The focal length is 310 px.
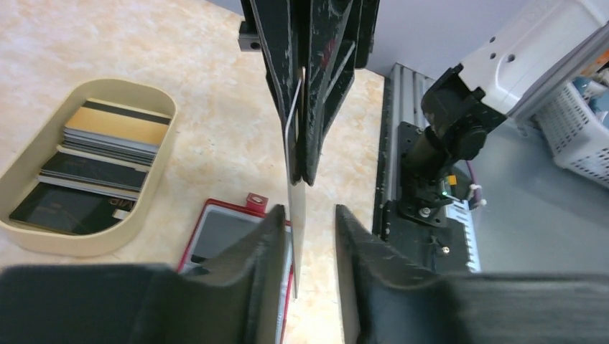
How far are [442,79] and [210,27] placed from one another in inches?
15.52

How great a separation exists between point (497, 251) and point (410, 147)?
0.18 metres

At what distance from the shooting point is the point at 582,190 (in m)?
0.59

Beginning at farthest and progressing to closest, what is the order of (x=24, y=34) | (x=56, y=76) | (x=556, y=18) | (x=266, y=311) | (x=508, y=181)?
(x=508, y=181), (x=24, y=34), (x=56, y=76), (x=556, y=18), (x=266, y=311)

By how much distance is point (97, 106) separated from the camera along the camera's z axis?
32.3cm

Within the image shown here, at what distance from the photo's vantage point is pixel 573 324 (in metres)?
0.03

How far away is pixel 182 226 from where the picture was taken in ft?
0.99

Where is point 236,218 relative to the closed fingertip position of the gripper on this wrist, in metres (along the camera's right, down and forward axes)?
(-0.073, 0.027, 0.163)

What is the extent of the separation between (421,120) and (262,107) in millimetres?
295

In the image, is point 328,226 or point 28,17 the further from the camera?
point 28,17

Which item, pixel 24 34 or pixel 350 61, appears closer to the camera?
pixel 350 61

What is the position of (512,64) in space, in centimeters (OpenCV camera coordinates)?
(20.6, -11.0, 31.2)

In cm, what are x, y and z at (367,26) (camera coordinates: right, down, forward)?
(3.1, -7.7, 16.4)

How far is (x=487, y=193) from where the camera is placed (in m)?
0.49

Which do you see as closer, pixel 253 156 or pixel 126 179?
pixel 126 179

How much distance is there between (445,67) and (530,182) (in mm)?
290

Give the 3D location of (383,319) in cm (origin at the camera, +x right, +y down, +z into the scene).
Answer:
(1.6, 3.1, 6.5)

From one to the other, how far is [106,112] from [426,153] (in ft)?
1.25

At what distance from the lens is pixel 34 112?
0.33 m

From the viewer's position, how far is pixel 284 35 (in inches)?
5.08

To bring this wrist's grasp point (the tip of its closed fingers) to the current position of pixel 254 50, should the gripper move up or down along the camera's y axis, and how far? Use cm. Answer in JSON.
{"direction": "up", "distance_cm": 9.3}

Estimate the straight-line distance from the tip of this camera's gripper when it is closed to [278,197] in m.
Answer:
0.21

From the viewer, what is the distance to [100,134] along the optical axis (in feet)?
0.99

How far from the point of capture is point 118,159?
30.1cm

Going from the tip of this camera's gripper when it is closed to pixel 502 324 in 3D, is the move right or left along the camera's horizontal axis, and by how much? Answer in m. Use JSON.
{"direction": "right", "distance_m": 0.019}

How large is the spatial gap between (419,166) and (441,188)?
4.6 centimetres

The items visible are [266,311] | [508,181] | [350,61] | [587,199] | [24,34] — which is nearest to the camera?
[266,311]
